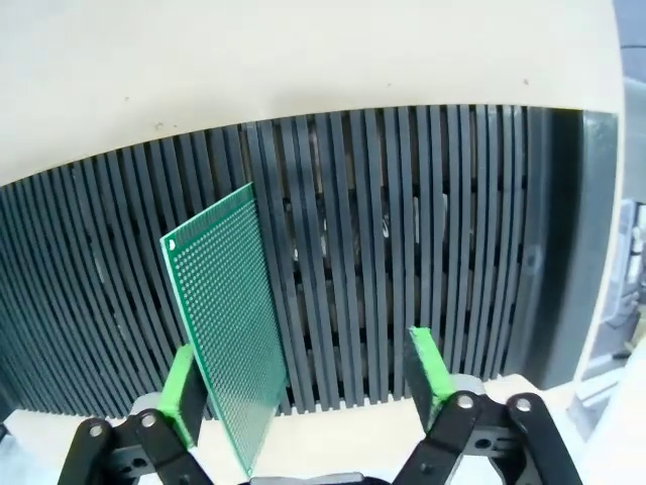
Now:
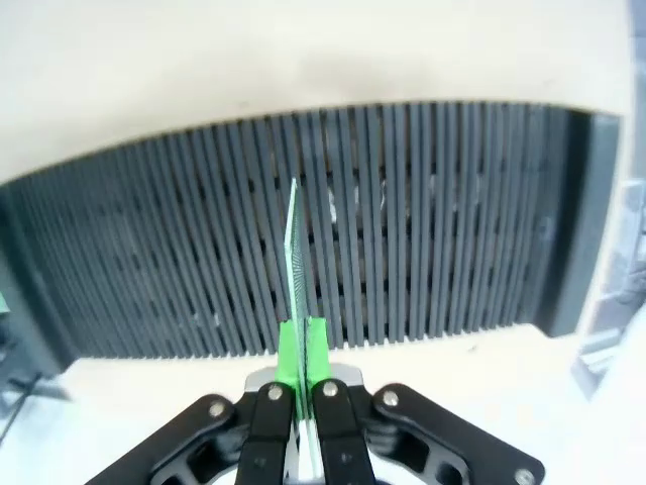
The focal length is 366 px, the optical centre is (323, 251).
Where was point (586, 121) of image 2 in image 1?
[576, 122]
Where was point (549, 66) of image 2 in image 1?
[526, 62]
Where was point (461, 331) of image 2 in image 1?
hidden
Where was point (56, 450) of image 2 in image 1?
out of view
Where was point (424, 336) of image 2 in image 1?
[389, 398]
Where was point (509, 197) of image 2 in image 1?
[485, 224]
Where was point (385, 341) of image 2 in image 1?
[343, 401]
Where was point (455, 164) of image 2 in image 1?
[413, 185]
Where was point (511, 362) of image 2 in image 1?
hidden
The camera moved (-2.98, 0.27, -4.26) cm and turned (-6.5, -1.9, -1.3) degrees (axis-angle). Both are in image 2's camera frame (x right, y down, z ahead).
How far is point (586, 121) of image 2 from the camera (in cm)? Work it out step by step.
In image 1: (576, 122)
Lens distortion: too large to triangulate
Estimated depth: about 17.5 cm
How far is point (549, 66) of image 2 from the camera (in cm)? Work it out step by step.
In image 1: (526, 62)
Lens distortion: too large to triangulate
Estimated depth: about 19.4 cm
